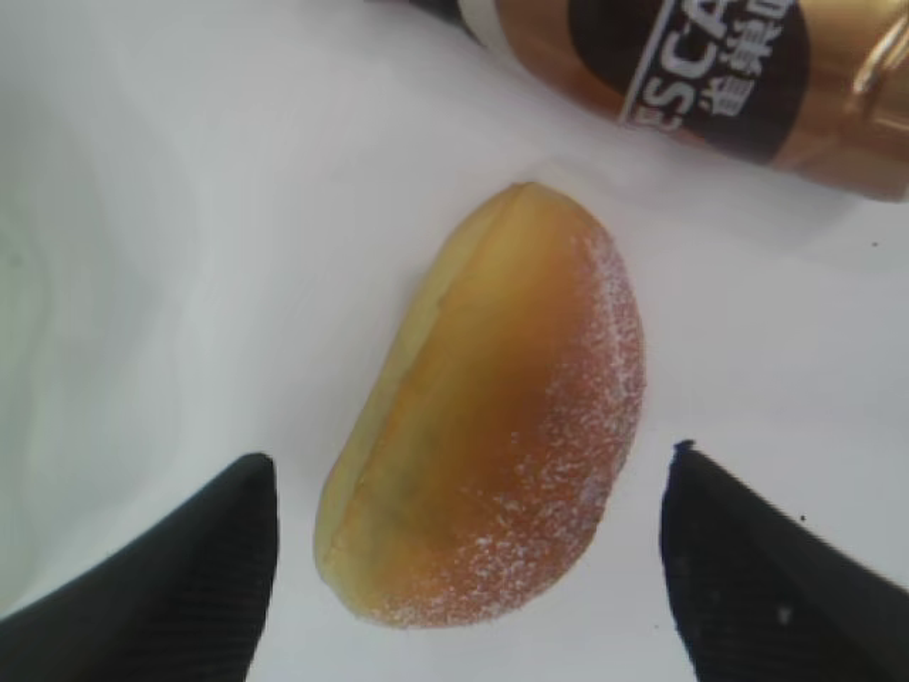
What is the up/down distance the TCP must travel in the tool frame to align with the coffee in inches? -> up by 2.7
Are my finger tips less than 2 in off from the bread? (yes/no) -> Yes.
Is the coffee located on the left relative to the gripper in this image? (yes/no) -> No.
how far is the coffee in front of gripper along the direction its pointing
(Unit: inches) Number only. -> 1.5
